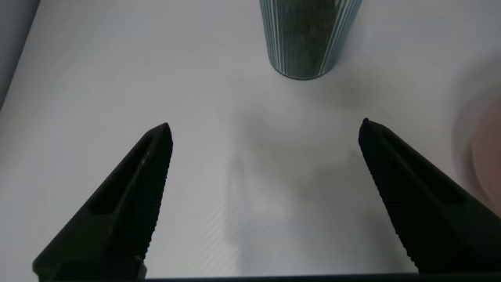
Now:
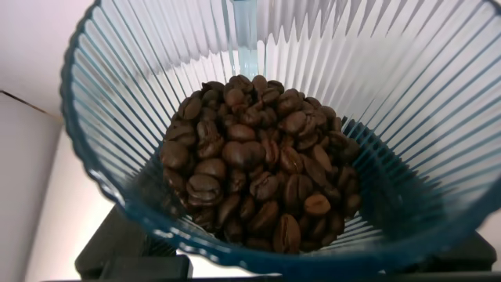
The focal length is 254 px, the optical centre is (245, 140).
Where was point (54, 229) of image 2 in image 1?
[38, 72]
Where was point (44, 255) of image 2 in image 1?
[25, 93]
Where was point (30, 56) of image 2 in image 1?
out of view
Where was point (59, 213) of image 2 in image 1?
[44, 59]
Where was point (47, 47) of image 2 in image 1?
out of view
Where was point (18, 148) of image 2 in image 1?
out of view
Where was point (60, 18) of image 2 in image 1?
out of view
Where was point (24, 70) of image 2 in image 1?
out of view
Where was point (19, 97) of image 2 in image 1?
out of view
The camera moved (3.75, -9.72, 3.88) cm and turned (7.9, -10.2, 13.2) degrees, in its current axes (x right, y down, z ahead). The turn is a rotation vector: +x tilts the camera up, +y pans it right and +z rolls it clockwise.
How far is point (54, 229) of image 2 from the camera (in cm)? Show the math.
In image 1: (38, 72)
Lens distortion: small
With the camera's turn undone = (38, 72) rotated by (-7.9, 10.2, -13.2) degrees = (102, 151)
Disparity in y = 151 - 229 = -78 px
Pixels from centre = 151 - 140 = 11 px
Depth = (focal length × move down - pixels from centre × move ahead) / disparity = (254 × (-9.72) - 11 × 3.88) / (-78) = (-2468.88 - 42.68) / (-78) = -2511.56 / (-78) = 32.2 cm
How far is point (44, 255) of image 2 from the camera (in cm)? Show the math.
In image 1: (25, 93)
Lens distortion: small
With the camera's turn undone = (25, 93) rotated by (-7.9, 10.2, -13.2) degrees = (94, 172)
Disparity in y = 172 - 255 = -83 px
Pixels from centre = 172 - 140 = 32 px
Depth = (focal length × move down - pixels from centre × move ahead) / disparity = (254 × (-9.72) - 32 × 3.88) / (-83) = (-2468.88 - 124.16) / (-83) = -2593.04 / (-83) = 31.2 cm
